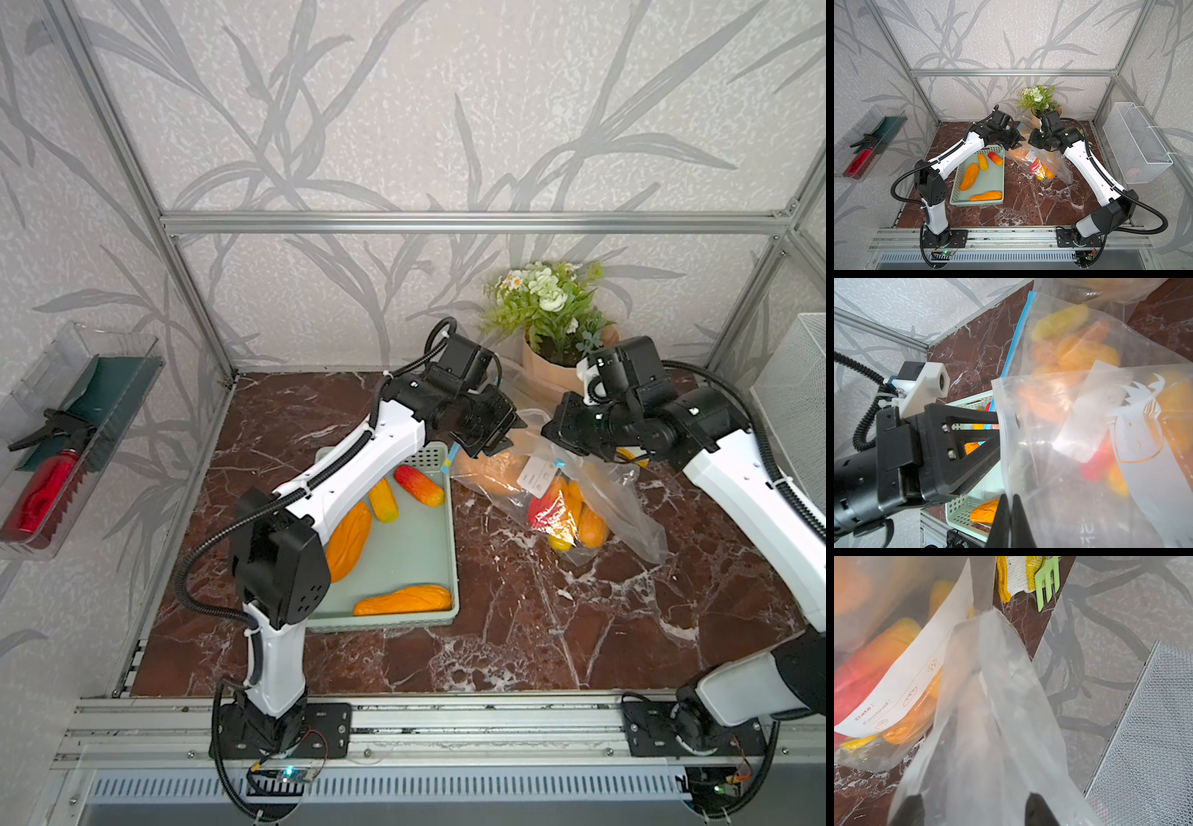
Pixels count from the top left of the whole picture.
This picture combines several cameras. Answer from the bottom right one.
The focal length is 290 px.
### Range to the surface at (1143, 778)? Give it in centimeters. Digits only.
60.1

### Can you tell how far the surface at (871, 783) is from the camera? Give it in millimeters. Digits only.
385

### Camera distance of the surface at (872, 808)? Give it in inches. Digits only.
16.1

